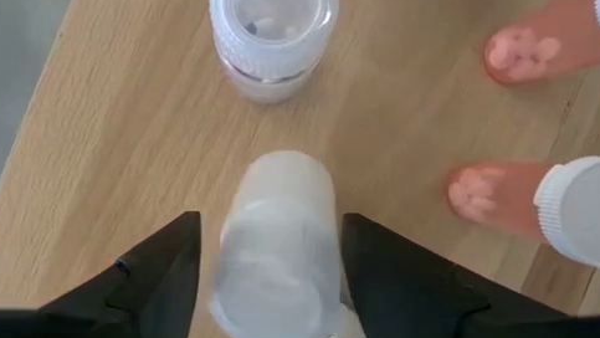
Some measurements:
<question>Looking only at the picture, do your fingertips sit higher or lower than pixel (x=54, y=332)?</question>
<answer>higher</answer>
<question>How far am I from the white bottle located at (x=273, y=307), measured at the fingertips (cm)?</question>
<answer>2.1</answer>
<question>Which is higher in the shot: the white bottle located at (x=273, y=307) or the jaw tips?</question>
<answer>the jaw tips</answer>
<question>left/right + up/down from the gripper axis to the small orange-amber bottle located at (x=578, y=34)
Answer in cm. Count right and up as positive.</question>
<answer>8.3, 5.1</answer>
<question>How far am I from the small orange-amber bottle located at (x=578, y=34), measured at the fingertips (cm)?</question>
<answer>9.9</answer>
